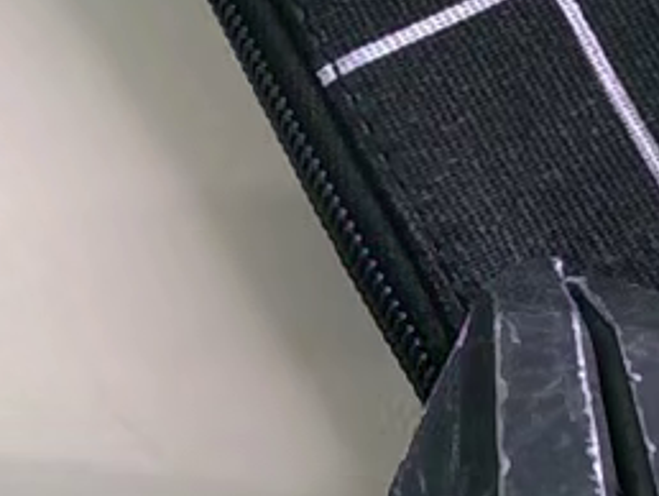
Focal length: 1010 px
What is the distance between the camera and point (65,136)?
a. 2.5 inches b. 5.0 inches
b.

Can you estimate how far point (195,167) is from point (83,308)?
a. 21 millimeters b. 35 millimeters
a.

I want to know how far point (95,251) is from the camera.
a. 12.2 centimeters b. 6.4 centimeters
a.

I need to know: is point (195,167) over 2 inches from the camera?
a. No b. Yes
b.

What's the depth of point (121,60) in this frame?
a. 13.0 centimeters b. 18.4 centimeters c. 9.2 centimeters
a.

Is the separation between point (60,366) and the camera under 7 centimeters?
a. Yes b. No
b.

